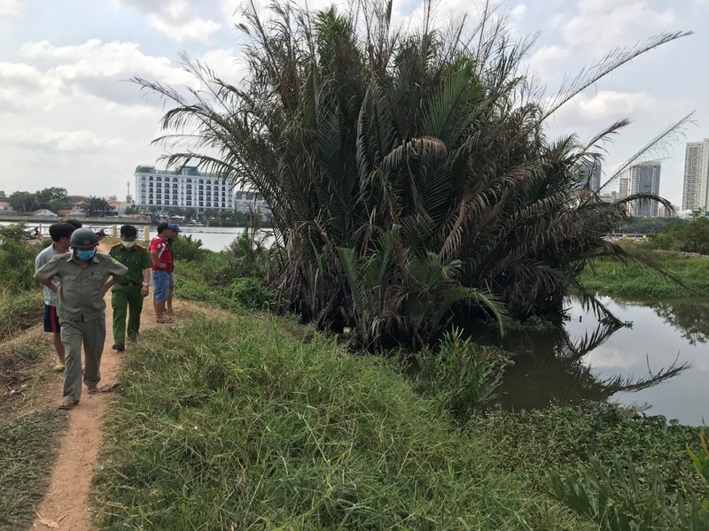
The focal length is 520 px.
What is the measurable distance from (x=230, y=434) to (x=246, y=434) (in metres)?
0.09

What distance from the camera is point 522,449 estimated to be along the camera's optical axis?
4.54 metres

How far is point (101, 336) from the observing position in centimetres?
423

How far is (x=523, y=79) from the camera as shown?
8984mm

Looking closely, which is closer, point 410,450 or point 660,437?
point 410,450

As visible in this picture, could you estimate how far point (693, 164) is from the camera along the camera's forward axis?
97.2 feet

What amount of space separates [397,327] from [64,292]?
474 centimetres

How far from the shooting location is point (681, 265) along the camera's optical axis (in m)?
19.2

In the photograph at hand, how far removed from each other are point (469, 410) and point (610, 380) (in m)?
3.86

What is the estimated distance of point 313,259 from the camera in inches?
330

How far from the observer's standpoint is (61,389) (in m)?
4.30

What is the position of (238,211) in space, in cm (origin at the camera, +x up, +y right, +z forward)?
(244, -518, 2345)

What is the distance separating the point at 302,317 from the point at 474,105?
4.35 metres

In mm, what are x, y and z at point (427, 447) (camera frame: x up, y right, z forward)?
(-1112, 446, 3197)

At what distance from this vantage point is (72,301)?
3.99 metres

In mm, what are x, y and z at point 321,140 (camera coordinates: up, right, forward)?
(1879, -498, 7848)

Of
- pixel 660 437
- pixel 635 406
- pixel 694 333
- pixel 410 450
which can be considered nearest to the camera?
pixel 410 450

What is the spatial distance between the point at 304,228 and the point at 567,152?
524 centimetres

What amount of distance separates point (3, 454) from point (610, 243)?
9.90 m

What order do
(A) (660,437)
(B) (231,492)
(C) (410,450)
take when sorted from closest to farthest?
(B) (231,492) → (C) (410,450) → (A) (660,437)

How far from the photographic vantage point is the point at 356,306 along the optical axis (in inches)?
298

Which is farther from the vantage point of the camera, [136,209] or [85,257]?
[136,209]

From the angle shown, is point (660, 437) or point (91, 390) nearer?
point (91, 390)
